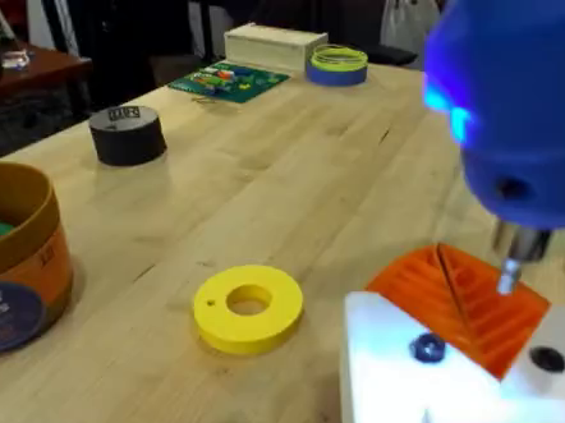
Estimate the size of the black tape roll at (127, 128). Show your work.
Real size ≈ 8.0 cm
Opposite edges: (95, 143), (160, 127)
Apparent size = √((160 - 95)² + (143 - 127)²) = 67 px
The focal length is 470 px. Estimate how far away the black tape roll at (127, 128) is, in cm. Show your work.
Depth = focal length · real size / apparent size = 470 · 8.0 / 67 = 56.1 cm
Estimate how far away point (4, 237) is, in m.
0.303
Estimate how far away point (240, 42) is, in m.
0.946
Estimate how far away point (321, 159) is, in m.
0.621
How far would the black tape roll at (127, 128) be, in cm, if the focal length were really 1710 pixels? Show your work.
Depth = focal length · real size / apparent size = 1710 · 8.0 / 67 = 204.2 cm
